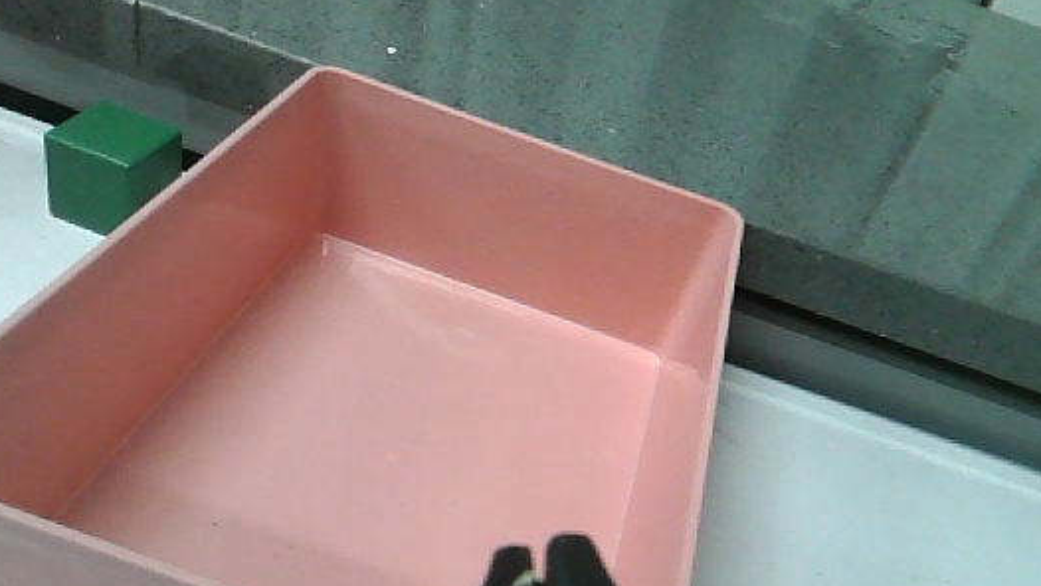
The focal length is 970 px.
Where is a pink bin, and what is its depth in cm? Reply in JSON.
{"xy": [408, 337], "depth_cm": 51.7}
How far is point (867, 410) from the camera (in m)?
0.583
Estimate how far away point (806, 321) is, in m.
0.563
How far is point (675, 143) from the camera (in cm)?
57.4
